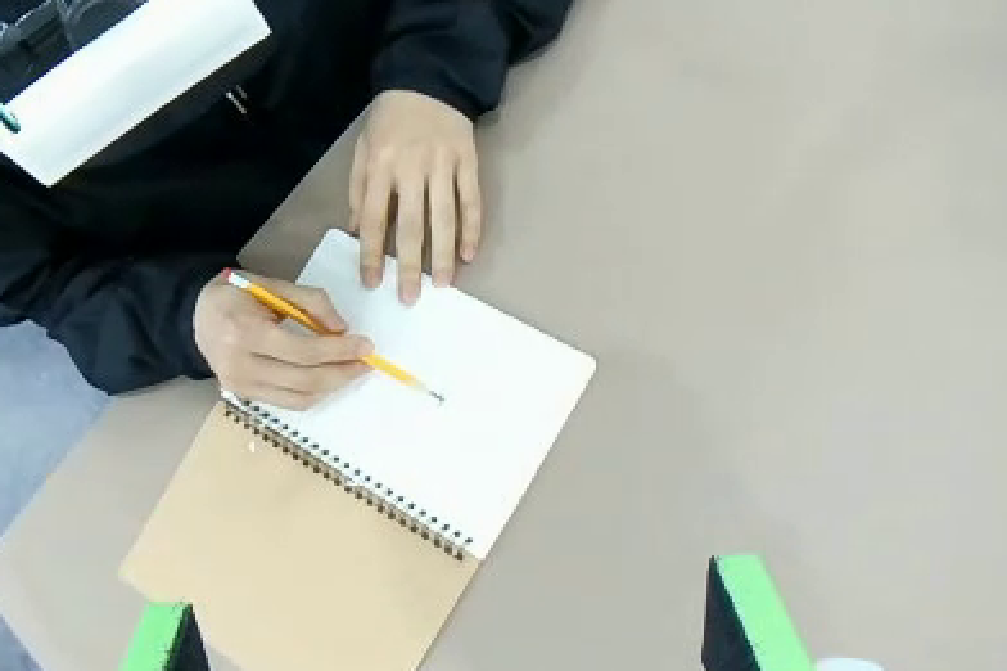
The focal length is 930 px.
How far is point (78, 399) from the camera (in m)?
1.691
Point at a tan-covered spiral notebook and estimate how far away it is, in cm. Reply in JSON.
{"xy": [376, 464], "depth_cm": 58.2}
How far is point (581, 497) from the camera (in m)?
0.541
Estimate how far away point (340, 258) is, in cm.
63.6
